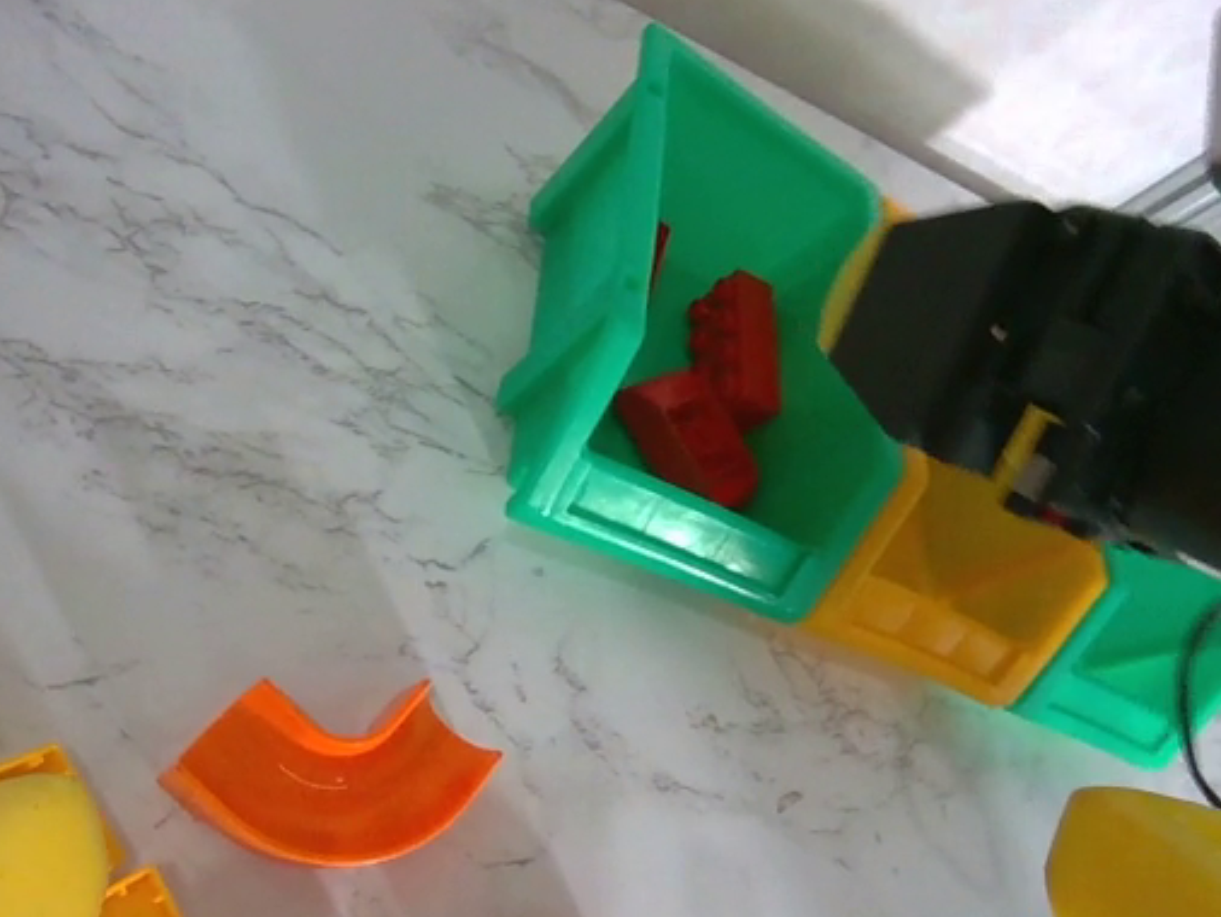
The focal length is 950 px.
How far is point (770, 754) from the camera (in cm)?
35.0
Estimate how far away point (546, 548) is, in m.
0.324
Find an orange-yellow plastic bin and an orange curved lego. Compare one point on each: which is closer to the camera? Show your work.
Orange-yellow plastic bin: pixel (968, 563), depth: about 42.3 cm
Orange curved lego: pixel (298, 792), depth: about 23.7 cm
Comparison: 23.7 < 42.3
Closer: orange curved lego
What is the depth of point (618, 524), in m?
0.300
